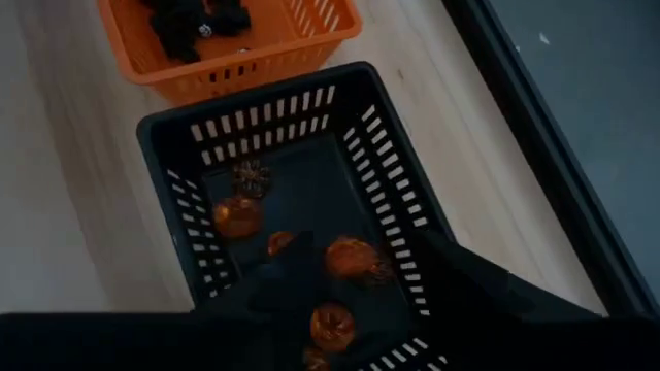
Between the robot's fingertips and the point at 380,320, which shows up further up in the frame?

The robot's fingertips

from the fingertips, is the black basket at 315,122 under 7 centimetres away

No

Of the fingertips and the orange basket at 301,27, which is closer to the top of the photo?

The orange basket at 301,27

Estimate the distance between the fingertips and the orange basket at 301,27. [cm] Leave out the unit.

17.0

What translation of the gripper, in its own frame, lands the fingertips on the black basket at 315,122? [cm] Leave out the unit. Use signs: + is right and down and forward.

[-2.1, -2.3, 9.7]

